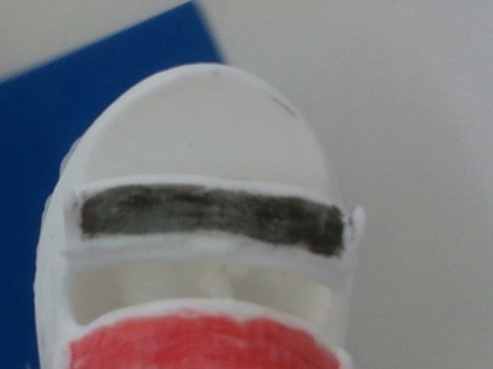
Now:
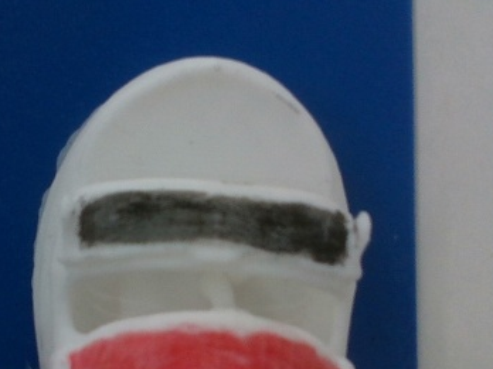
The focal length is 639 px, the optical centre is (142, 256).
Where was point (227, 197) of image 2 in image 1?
moved
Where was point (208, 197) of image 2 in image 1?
moved
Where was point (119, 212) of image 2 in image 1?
moved
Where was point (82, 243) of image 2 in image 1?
moved
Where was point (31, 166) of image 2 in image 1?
[14, 246]
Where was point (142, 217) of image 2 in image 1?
moved
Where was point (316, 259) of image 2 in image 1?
moved
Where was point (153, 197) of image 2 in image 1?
moved
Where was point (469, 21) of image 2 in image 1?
[269, 62]
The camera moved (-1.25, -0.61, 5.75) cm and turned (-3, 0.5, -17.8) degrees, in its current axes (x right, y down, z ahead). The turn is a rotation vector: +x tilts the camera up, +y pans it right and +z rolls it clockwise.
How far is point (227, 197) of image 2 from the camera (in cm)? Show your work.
In image 1: it moved, so can't triangulate
Depth by eye: about 9.2 cm
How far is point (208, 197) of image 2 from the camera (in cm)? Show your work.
In image 1: it moved, so can't triangulate
Depth by eye: about 9.2 cm
